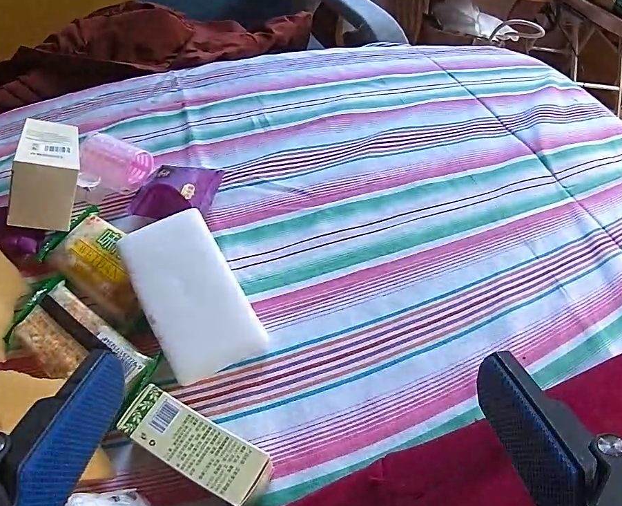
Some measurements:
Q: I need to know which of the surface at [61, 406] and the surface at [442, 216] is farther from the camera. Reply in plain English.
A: The surface at [442, 216] is farther.
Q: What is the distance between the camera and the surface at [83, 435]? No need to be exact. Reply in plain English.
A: Depth: 84mm.
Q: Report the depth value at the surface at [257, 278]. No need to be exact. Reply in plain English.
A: 284mm or so.
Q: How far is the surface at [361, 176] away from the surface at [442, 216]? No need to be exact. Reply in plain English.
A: I'd say 77mm.
